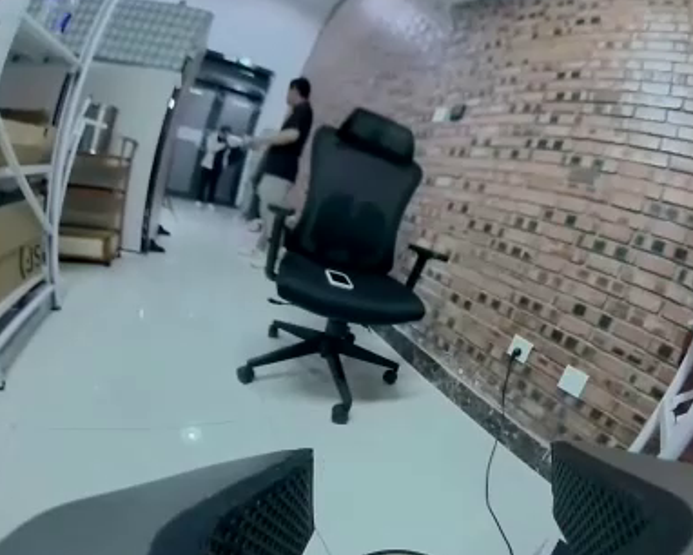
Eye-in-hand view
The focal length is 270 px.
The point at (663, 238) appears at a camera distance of 491 millimetres.
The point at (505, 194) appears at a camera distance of 1068 millimetres.
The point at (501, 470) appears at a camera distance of 739 millimetres.
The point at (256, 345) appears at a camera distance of 1283 millimetres.
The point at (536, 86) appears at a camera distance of 968 millimetres.
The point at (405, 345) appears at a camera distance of 1500 millimetres.
